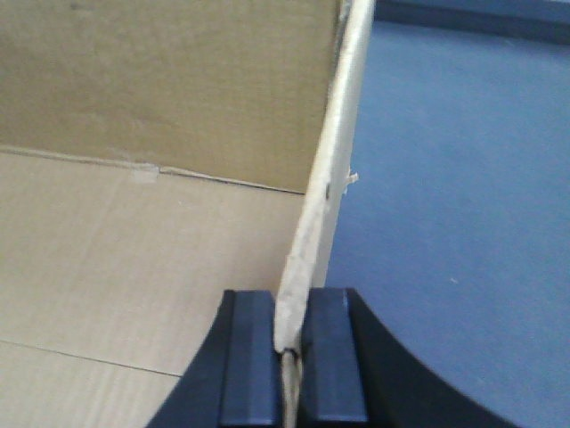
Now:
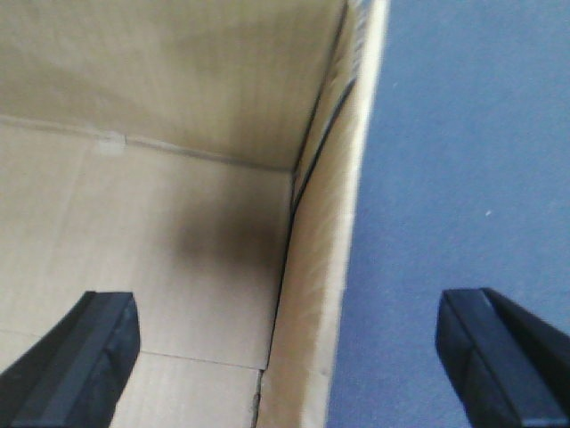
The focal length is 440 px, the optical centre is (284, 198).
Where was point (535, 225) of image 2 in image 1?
out of view
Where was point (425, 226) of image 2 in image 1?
[495, 299]
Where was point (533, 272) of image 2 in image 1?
out of view
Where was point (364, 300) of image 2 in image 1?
[452, 350]
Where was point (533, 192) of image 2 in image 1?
out of view
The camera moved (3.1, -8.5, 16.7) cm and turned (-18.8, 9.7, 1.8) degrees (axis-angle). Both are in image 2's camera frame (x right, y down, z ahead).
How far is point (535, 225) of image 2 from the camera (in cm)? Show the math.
Same point in image 1: out of view, so can't triangulate
Depth by eye ≈ 36.3 cm
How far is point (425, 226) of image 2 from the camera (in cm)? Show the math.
Same point in image 1: (495, 299)
Lens distortion: small
Without the rotation = (495, 299) rotated by (18.8, -9.7, -1.8) degrees = (407, 146)
Disparity in y = 146 - 226 = -80 px
Pixels from centre = 146 - 198 = -52 px
Depth = (focal length · move down - pixels from centre · move ahead) / disparity = (440 · (-8.5) - (-52) · 16.7) / (-80) = (-3740 - (-868.4)) / (-80) = -2871.6 / (-80) = 35.9 cm
